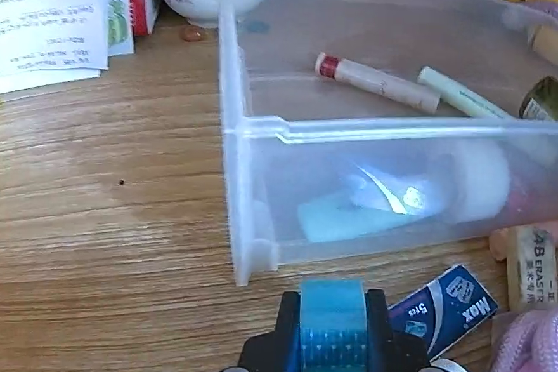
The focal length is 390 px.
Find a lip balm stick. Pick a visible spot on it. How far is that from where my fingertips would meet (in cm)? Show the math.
Where the fingertips would meet: at (335, 310), depth: about 13.1 cm
Lip balm stick: at (336, 68), depth: about 24.0 cm
Ahead = object depth - fingertip depth = 24.0 - 13.1 = 10.9 cm
Right of the fingertips: about 0.0 cm
Down from the fingertips: about -12.4 cm
Total distance = sqrt(ahead^2 + right^2 + down^2) = sqrt(10.9^2 + 0.0^2 + (-12.4)^2) = 16.5 cm
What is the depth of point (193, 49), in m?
0.263
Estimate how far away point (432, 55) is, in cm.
26.8
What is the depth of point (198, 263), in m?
0.153
